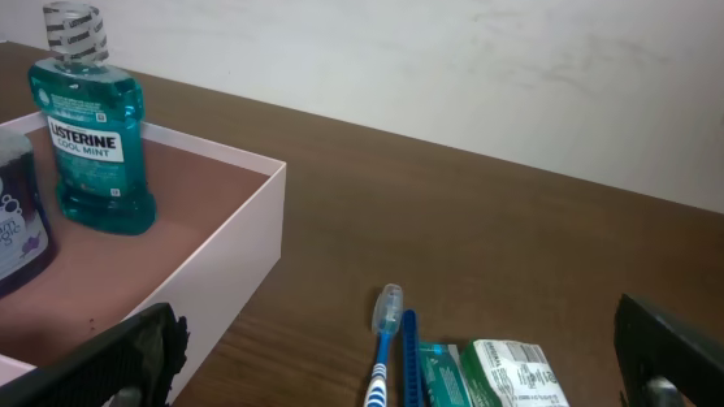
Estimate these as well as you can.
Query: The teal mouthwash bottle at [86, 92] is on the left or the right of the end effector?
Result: Left, I think.
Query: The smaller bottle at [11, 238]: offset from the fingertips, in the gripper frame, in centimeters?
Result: The hand-frame displacement from the fingertips to the smaller bottle at [11, 238] is 24.0 cm to the left, 8.0 cm down and 15.4 cm forward.
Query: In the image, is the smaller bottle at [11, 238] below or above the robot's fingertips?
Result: In the image, the smaller bottle at [11, 238] is above the robot's fingertips.
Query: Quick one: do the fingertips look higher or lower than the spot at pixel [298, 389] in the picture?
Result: In the picture, the fingertips appear higher than the spot at pixel [298, 389].
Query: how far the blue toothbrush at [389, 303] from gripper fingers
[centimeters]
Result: Looks like 22.4 cm.
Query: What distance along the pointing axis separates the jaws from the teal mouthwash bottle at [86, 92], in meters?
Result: Still 0.207 m.
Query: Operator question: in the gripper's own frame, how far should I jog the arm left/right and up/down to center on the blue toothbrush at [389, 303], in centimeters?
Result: It's 0.5 cm to the right and 14.6 cm down.
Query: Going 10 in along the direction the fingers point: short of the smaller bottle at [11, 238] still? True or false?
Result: false
